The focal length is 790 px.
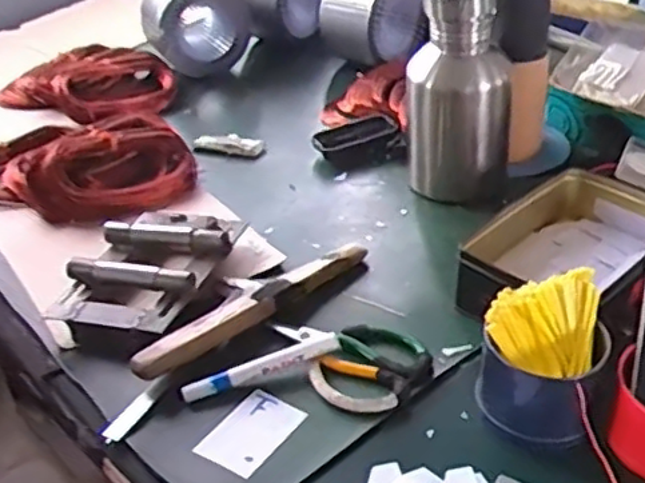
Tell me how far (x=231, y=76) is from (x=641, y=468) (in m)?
0.94

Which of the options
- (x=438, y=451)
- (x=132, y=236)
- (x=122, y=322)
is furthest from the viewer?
(x=132, y=236)

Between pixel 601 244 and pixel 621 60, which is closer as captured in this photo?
pixel 601 244

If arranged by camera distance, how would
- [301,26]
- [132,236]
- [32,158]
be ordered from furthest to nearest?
[301,26] → [32,158] → [132,236]

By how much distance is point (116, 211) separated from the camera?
3.215 ft

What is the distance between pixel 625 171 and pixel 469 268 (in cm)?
27.7

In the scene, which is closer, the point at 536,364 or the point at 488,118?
the point at 536,364

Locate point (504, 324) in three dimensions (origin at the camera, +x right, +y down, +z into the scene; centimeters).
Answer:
(14.9, 6.8, 64.3)

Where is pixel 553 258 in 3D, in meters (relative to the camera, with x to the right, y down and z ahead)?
(0.245, 0.018, 0.829)

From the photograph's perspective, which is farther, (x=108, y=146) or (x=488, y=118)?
(x=108, y=146)

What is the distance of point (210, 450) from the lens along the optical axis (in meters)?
0.65

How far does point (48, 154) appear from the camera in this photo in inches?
39.94

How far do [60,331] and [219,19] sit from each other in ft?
2.50

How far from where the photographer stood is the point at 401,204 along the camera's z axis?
0.95m

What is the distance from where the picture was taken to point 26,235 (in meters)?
0.98

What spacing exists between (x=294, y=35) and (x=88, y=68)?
1.162 ft

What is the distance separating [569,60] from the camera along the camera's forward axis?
3.365 ft

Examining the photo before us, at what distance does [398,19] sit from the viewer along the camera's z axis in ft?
4.00

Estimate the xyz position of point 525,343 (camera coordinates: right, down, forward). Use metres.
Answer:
(0.167, 0.084, 0.645)

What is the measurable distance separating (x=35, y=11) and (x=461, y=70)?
0.97m

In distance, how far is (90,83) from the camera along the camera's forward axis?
1223 mm

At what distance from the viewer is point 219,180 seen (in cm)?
104.4
